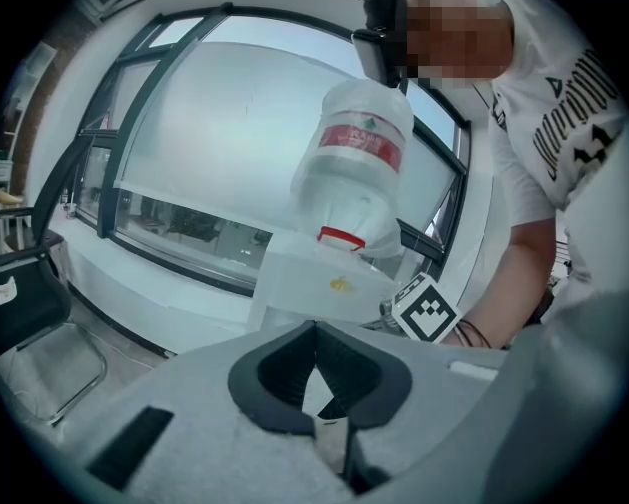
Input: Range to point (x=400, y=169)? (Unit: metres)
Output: Approx. 0.304 metres
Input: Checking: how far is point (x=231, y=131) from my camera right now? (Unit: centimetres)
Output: Approx. 65.1 centimetres
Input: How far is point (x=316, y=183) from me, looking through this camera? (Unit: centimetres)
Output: Approx. 29.9 centimetres
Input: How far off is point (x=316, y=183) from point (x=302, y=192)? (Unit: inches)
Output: Approx. 1.5 inches
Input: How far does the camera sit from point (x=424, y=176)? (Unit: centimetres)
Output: Approx. 99.1 centimetres
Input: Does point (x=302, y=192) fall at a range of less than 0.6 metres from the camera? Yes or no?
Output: Yes
